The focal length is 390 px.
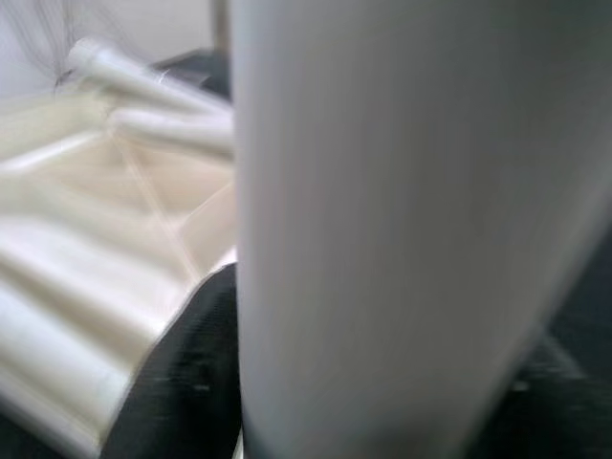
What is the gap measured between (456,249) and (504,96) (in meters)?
0.020

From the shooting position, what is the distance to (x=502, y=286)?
56 millimetres

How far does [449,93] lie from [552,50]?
0.040 feet

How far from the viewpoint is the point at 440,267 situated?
0.174 ft

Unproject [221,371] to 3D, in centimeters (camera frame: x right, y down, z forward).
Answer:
(-1.3, 2.3, 6.1)

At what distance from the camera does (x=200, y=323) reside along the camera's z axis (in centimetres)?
6.5

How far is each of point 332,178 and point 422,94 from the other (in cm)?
1.5

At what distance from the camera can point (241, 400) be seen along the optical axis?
6.5cm

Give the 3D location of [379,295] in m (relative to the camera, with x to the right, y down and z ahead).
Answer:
(0.010, 0.010, 0.055)

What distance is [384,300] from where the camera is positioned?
55mm

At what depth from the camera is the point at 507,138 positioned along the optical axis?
48mm

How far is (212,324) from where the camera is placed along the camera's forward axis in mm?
65

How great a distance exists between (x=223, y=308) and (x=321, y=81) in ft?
0.135

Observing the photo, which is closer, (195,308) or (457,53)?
(457,53)

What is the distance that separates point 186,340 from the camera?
62 millimetres

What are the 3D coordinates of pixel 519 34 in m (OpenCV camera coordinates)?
(0.024, -0.021, 0.043)

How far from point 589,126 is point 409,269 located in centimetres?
3.0

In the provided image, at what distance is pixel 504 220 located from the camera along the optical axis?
52 millimetres
